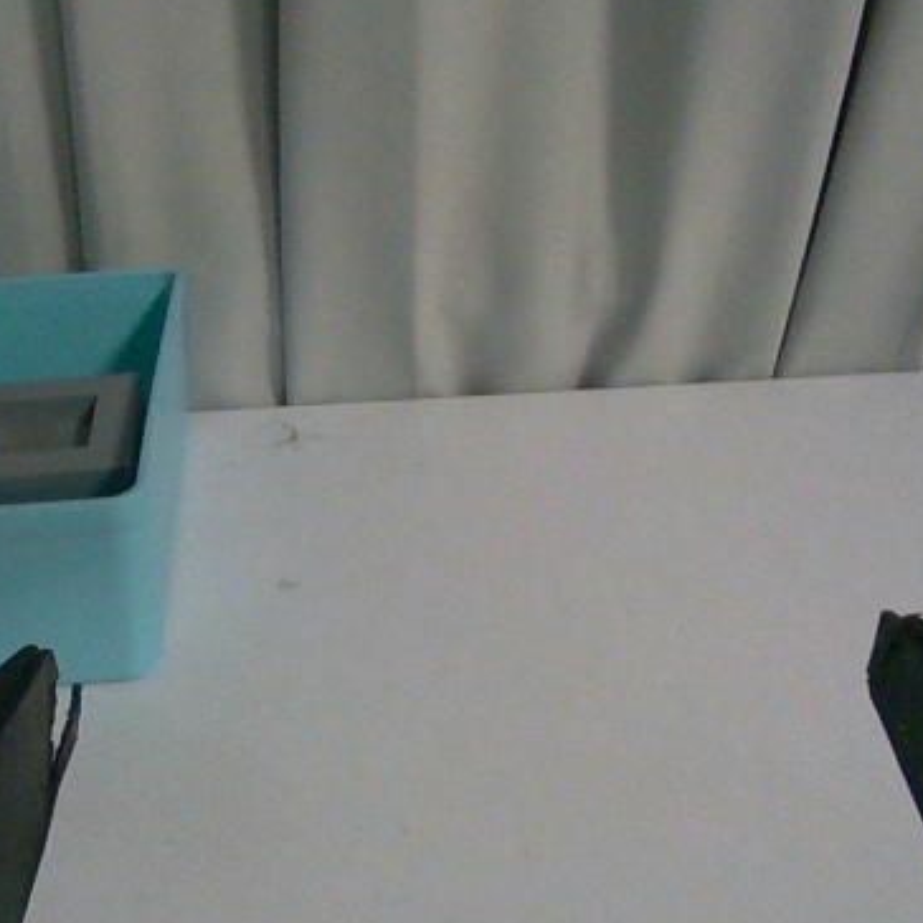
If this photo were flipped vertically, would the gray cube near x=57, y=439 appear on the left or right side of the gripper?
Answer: left
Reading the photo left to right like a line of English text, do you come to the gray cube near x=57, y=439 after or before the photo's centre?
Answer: before
